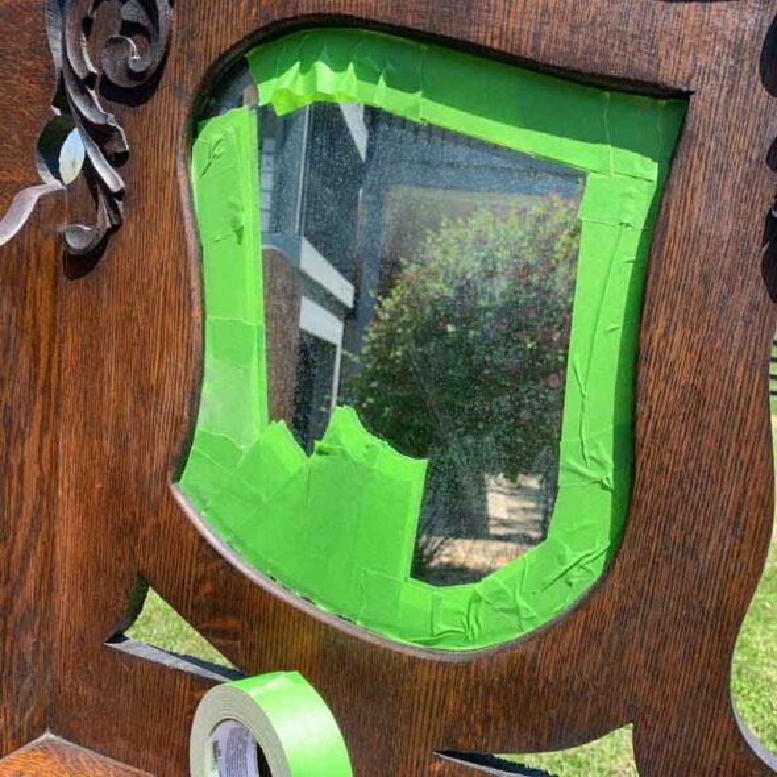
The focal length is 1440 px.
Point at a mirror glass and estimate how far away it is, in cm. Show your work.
Location: (424, 314)
Endpoints: (345, 108), (515, 555)
Size in the image = √((515 - 345)² + (555 - 108)²) = 478 px
True size ≈ 30.0 cm
Distance from the camera = focal length · true size / size in the image = 1440 · 30.0 / 478 = 90.4 cm
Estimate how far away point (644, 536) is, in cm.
82.1
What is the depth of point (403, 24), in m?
0.862
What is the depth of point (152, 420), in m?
0.965
